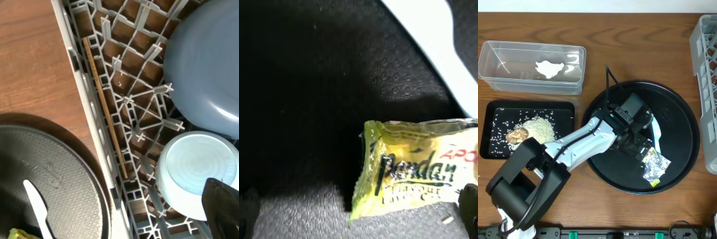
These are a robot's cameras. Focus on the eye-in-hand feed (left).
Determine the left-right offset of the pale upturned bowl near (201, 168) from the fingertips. 5.3 inches to the right
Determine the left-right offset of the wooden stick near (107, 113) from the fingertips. 0.8 inches to the right
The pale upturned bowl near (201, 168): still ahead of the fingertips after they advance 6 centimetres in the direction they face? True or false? true
